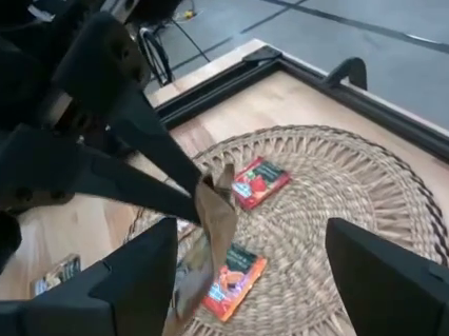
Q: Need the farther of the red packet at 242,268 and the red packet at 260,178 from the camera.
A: red packet at 260,178
